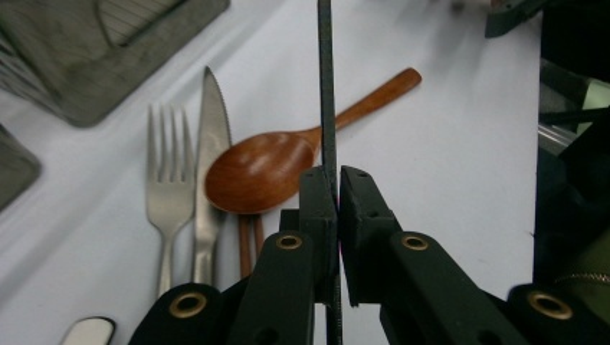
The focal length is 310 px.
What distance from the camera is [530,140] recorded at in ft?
0.78

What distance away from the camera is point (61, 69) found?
0.456ft

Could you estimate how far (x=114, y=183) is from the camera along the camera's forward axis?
0.529ft

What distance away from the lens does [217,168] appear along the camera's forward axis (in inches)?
6.11

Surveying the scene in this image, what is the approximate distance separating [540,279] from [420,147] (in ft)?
0.48

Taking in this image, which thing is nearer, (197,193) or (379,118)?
(197,193)

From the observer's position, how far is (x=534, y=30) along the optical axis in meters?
0.32

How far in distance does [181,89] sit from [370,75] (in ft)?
0.45

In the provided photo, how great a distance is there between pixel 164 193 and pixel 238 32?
0.14 meters

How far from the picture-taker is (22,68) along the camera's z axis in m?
0.14

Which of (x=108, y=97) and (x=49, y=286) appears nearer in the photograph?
(x=49, y=286)

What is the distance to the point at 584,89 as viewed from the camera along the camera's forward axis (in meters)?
1.30

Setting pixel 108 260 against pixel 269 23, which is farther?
pixel 269 23

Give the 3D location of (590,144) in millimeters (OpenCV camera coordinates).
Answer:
(324, -32, 351)

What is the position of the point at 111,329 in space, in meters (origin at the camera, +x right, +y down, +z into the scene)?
(-0.080, 0.065, 0.128)

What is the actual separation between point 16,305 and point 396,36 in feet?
0.97

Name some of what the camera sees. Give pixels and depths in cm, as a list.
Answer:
- chopstick (327, 86): 11.2 cm
- steel fork (167, 189): 16.3 cm
- glossy spoon bowl (261, 171): 16.1 cm

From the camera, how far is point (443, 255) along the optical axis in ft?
0.22
